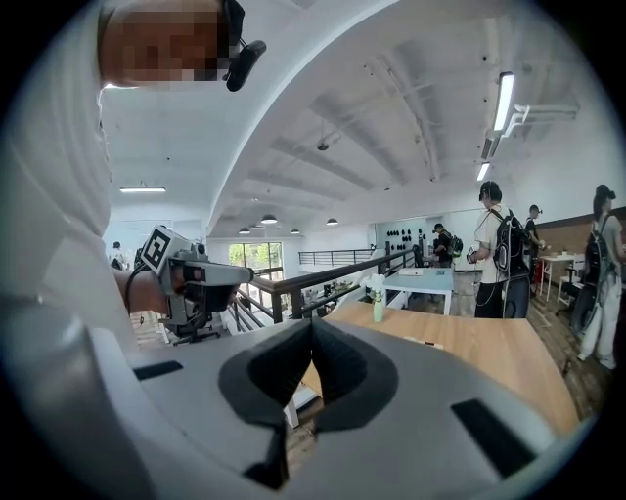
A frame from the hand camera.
Need to know how much deeper the point at (417,185) is than the point at (432,342). Measure in m. Just the number. -> 4.47
How far from the point at (308,132) is the point at (417,185)? Measure in m. Just the number. -> 4.80
I'm wondering how far the point at (211,333) is from the point at (432,342). Measure in m. Just the number. -> 2.38
what depth is the point at (424,298) at
Measure in m. Just the number. -> 2.60
How much further away from here is the point at (196,163) than the point at (211,333)? Measure in m. Just the number. -> 1.38
Please determine whether the point at (308,132) is closer to the camera than the point at (232,297). Write 1 for yes and 0 for no. -> 0
